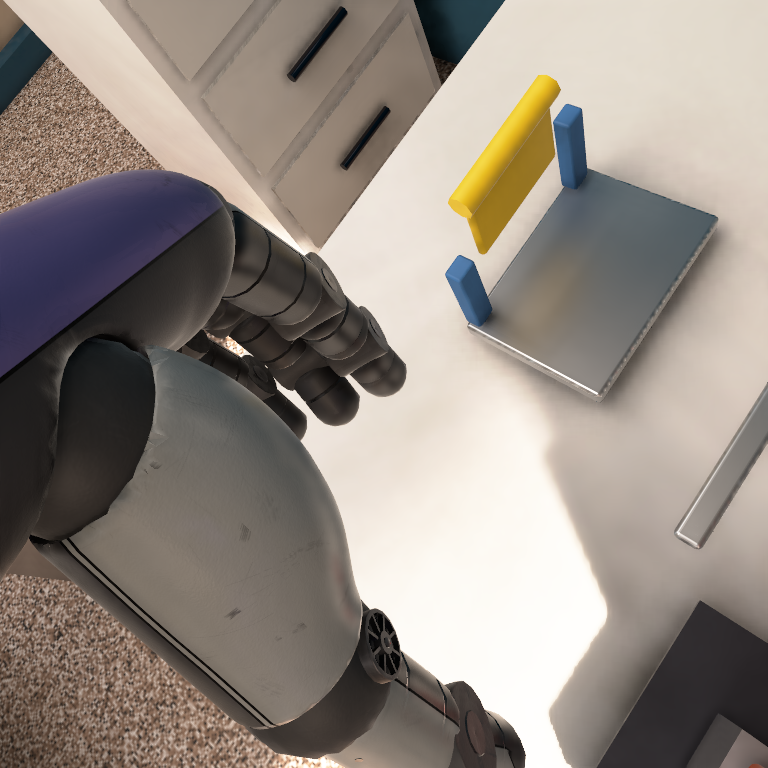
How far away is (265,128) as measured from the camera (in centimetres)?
125.0

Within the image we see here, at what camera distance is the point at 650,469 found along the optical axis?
0.410m

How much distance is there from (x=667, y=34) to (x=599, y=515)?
0.363 m

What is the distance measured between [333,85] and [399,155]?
2.877 feet

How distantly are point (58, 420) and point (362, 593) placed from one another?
1.148 ft

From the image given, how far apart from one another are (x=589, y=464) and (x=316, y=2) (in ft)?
3.560

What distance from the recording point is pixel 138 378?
5.01 inches

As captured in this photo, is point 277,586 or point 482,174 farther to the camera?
point 482,174

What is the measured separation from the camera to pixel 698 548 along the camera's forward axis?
38.7 cm

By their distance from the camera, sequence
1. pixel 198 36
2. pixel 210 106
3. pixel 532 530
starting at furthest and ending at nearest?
pixel 210 106, pixel 198 36, pixel 532 530

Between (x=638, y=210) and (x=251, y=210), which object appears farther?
(x=251, y=210)

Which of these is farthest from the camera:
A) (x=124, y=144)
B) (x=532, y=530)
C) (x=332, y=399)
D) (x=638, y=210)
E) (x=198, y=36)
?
(x=124, y=144)

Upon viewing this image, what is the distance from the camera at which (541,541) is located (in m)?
0.416

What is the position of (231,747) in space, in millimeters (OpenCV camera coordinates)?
(-287, 683, 1294)

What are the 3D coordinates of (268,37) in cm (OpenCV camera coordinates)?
(-19.4, -58.3, 115.9)

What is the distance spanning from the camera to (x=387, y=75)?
1.435m

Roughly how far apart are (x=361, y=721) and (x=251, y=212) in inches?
56.46

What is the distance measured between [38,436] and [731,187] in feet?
1.540

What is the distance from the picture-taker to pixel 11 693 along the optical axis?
1.482 meters

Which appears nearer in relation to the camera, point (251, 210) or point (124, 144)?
point (251, 210)

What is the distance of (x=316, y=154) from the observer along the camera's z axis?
54.53 inches

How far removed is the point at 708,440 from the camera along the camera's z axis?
406 millimetres

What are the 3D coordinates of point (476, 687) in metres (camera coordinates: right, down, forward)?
(0.054, 0.176, 0.399)
